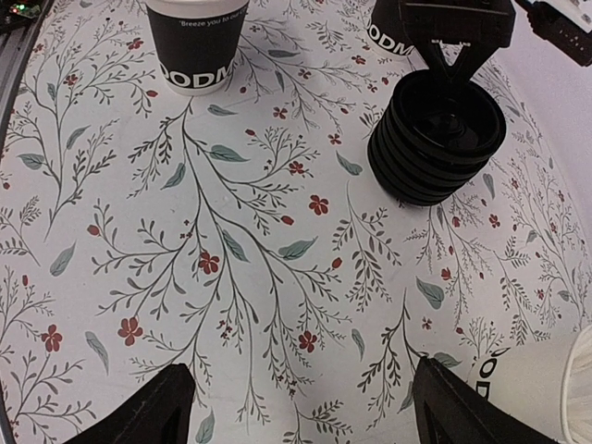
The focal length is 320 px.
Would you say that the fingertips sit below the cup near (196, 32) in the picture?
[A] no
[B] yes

B

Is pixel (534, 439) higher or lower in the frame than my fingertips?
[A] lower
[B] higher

A

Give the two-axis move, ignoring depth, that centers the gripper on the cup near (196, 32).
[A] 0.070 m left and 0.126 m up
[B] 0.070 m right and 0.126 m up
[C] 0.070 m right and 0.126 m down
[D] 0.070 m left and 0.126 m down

A

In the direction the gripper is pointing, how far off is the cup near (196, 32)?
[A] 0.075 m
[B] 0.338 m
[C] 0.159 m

C

